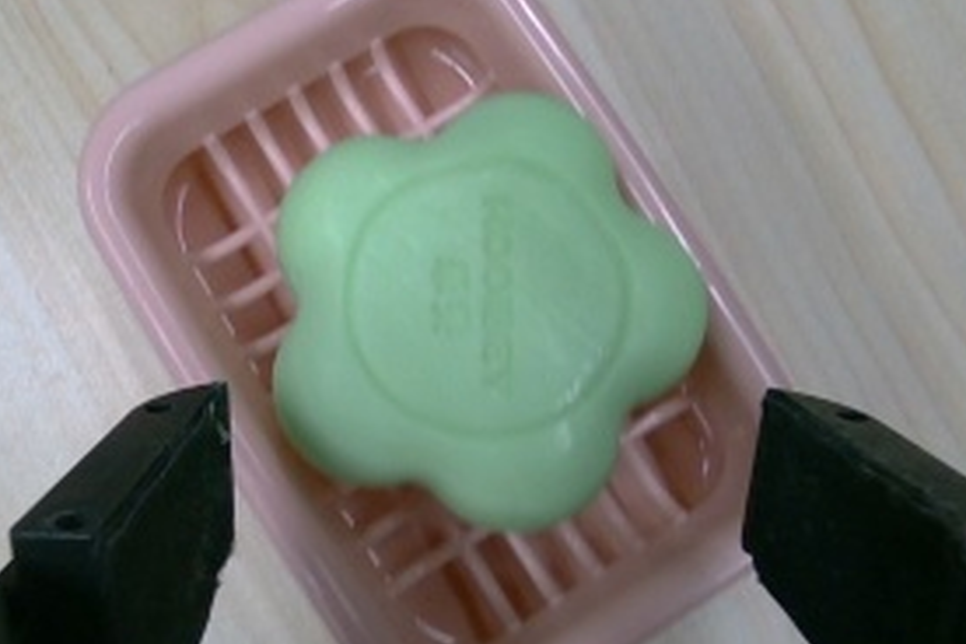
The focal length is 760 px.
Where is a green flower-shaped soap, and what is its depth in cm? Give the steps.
Position in the image: (502, 299)
Edge pixels: (482, 523), (501, 96)
Span in the image = √((501 - 482)² + (523 - 96)²) = 427 px
Actual span ≈ 6.3 cm
Distance from the camera = focal length · actual span / span in the image = 760 · 6.3 / 427 = 11.2 cm
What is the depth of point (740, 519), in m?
0.124
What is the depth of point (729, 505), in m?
0.129
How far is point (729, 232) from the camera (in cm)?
16.0
